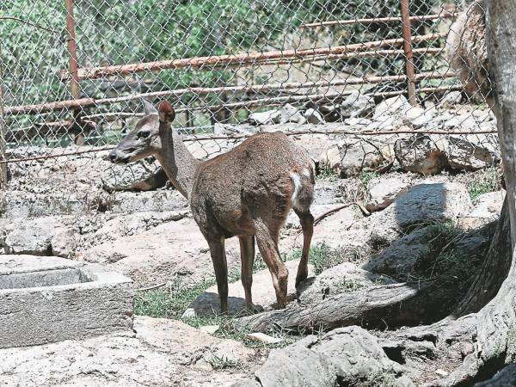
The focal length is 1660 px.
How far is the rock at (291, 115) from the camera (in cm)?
2007.6
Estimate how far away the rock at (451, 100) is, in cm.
2018.1
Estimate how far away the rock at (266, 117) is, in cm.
2016.6
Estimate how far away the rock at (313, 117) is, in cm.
2013.6
